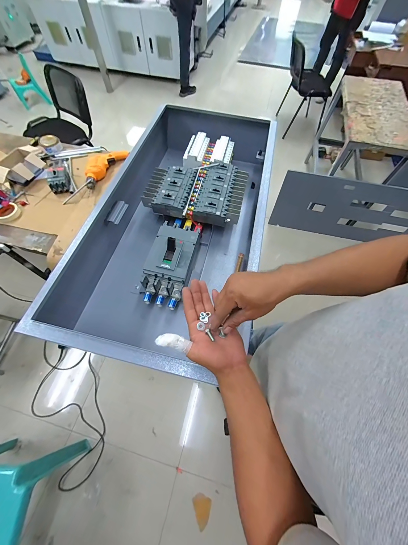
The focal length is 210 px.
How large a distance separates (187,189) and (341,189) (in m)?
1.206

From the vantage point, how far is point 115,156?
113.4 cm

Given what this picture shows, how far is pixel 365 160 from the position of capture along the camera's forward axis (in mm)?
2124

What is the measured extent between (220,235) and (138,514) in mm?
1401

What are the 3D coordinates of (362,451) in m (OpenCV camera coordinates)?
(0.129, 0.146, 0.171)

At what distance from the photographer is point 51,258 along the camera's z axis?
0.882m

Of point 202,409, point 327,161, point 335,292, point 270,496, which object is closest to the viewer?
point 270,496

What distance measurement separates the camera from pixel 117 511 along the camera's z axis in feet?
3.328

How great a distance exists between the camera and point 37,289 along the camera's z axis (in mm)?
1666

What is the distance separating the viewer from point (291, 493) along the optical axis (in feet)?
0.912

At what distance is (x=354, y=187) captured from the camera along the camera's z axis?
1.407 metres

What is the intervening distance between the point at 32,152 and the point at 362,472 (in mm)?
1509

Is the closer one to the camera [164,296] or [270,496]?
[270,496]

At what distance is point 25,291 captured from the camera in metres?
1.581

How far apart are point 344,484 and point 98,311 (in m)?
0.707

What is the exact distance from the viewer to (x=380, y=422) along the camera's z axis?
0.574 feet

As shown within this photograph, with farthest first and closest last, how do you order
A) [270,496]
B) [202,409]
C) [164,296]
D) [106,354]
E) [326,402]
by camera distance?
[202,409] > [164,296] > [106,354] > [270,496] > [326,402]

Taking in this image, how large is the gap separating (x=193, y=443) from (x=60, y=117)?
8.740 ft

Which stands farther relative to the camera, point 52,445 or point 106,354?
point 52,445

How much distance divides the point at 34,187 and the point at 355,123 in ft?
6.101

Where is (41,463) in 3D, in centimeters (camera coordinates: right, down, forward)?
(-65.9, 77.4, 85.3)

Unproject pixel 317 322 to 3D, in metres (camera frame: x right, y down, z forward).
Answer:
(0.184, 0.081, 0.342)

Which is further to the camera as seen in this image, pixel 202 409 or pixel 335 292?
pixel 202 409
